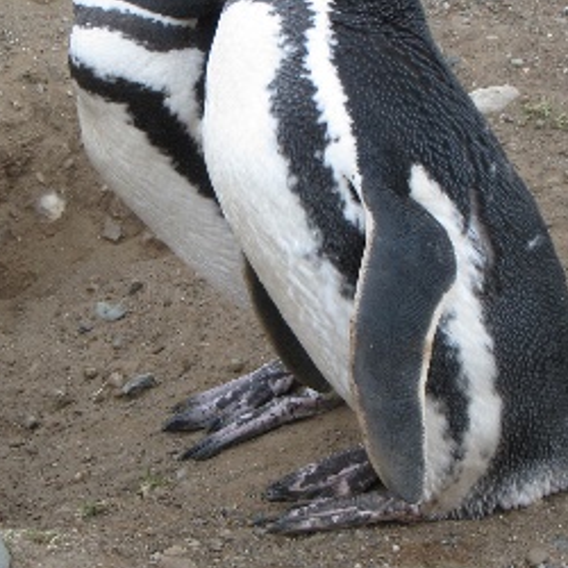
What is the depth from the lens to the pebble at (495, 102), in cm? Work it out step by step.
Edge pixels: (474, 104), (520, 93)
True size across the line of sight ≈ 12.2 cm
Apparent size = √((520 - 474)² + (104 - 93)²) = 47 px
Focal length ≈ 1720 px
Distance = focal length · true size / apparent size = 1720 · 12.2 / 47 = 446.5 cm
